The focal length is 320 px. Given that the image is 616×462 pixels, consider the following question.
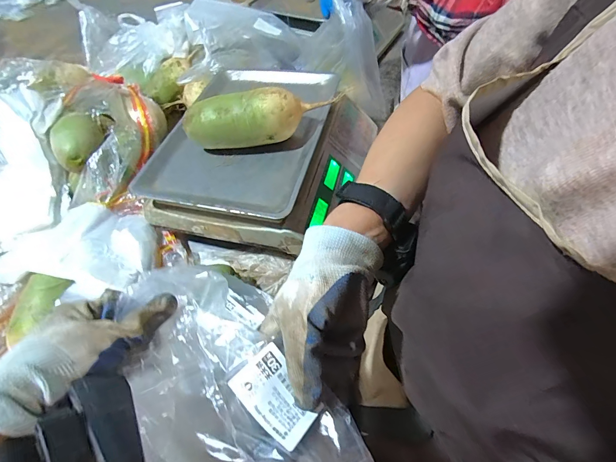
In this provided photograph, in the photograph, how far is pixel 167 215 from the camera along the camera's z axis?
1.592ft

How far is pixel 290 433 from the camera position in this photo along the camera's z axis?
0.21 metres

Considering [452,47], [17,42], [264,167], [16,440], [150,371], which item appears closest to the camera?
[16,440]

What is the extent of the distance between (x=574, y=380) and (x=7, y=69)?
3.009ft

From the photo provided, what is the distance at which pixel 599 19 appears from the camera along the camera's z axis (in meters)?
0.17

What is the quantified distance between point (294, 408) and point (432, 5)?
50.1 centimetres

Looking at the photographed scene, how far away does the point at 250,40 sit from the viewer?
2.455 ft

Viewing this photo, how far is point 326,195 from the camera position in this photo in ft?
1.62

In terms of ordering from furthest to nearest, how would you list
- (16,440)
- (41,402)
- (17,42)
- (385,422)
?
(17,42) → (385,422) → (41,402) → (16,440)

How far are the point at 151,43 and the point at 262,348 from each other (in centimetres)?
79.6

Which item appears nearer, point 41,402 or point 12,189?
point 41,402

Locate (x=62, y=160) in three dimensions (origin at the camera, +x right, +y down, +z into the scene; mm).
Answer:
(-404, -116, 525)

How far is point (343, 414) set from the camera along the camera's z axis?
22.5cm

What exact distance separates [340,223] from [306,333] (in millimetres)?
102

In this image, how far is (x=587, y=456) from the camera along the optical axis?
11.5 cm

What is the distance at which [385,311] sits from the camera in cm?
32.6

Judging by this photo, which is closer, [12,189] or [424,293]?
[424,293]

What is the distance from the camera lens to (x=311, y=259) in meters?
0.25

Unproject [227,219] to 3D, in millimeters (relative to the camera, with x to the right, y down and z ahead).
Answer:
(-114, -16, 452)

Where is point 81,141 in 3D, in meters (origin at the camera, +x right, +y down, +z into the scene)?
(-0.378, -0.149, 0.534)

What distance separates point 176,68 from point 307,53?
0.985 feet

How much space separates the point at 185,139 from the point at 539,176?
49.4cm

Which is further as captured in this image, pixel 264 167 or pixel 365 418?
pixel 264 167
